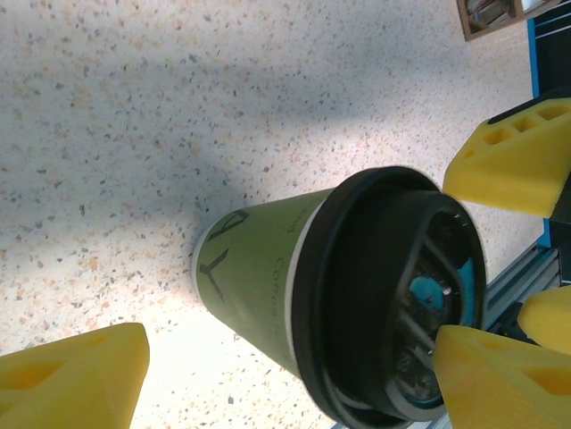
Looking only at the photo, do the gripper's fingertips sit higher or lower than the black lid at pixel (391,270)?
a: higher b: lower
b
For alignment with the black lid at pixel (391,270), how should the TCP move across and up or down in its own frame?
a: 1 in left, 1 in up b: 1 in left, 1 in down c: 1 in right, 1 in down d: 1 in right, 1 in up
d
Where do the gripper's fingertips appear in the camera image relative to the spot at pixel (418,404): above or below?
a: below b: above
b
